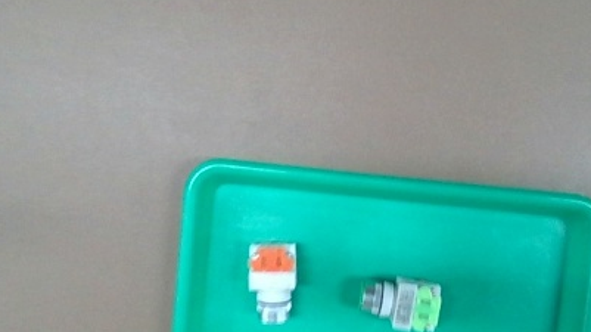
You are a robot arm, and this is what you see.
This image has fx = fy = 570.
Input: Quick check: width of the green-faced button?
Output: 4.1 centimeters
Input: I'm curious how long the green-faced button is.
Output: 6.1 centimeters
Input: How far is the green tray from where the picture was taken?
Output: 47.4 centimeters
